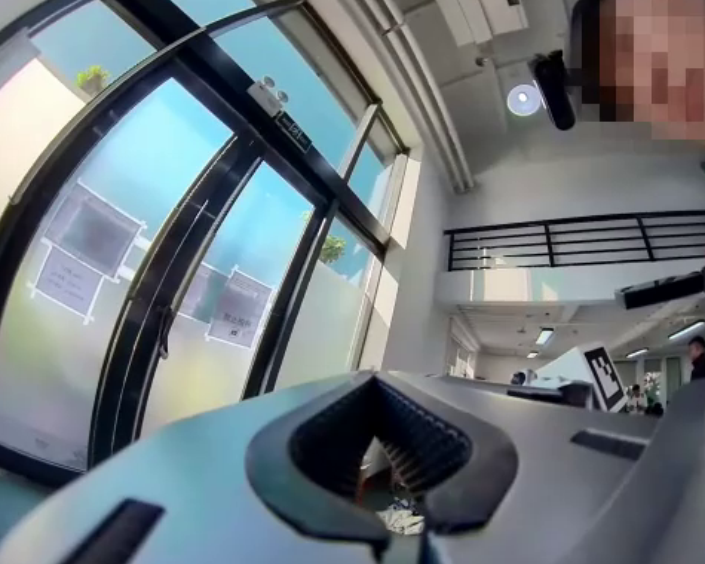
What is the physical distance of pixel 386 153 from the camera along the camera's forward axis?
3076 mm

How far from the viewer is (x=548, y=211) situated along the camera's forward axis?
8.576ft

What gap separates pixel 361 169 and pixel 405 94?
4.318 feet

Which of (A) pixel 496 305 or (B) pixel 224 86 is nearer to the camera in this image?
(B) pixel 224 86

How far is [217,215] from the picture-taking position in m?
1.194

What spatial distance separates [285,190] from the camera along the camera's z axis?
62.84 inches

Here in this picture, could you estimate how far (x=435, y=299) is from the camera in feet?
10.532

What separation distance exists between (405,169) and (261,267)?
100.60 inches

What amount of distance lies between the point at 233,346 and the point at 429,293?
2530 mm

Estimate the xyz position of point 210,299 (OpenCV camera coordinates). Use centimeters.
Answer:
(-82.4, 10.5, 120.6)

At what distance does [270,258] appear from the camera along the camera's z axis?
1.529 meters

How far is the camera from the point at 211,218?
1.171 meters

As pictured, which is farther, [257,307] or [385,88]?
[385,88]

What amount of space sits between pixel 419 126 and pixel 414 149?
13.64 inches

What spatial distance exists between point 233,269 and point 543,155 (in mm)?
4924

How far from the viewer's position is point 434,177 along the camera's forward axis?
329.1 cm

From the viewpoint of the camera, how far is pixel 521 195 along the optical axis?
2953 mm

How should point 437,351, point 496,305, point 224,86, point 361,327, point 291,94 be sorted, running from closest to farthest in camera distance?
point 224,86 < point 291,94 < point 361,327 < point 496,305 < point 437,351

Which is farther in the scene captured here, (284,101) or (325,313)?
(325,313)

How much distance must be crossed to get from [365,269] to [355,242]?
0.327 meters

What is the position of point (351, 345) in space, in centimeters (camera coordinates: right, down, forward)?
(-2.0, 64.1, 225.3)

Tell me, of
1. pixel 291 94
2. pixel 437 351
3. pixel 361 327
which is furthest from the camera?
pixel 437 351

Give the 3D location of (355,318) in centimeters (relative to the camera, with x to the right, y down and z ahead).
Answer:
(2.8, 37.5, 230.8)
